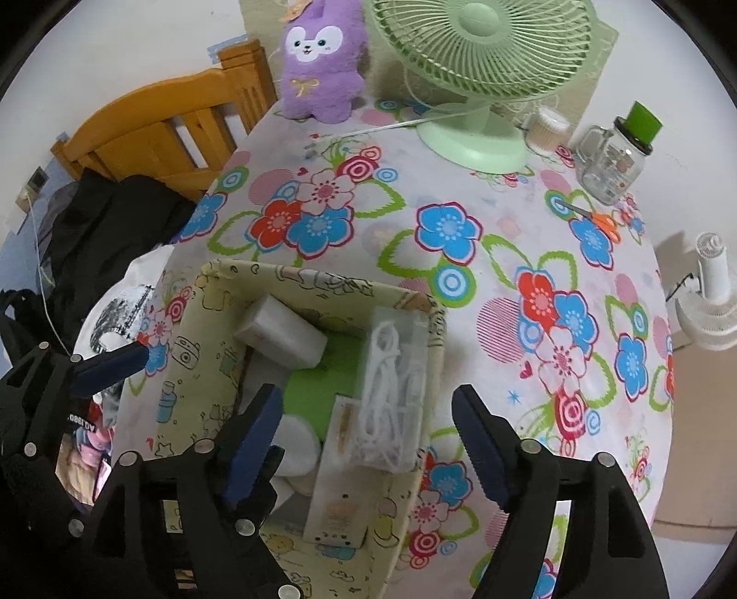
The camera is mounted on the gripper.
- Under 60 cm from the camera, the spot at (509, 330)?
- yes
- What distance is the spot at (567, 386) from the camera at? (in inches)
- about 8.9 in
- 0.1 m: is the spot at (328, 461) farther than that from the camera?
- yes
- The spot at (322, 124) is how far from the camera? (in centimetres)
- about 36.8 cm
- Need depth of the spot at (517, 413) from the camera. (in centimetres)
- about 22.2 cm
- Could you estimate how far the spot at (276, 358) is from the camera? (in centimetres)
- about 21.1 cm
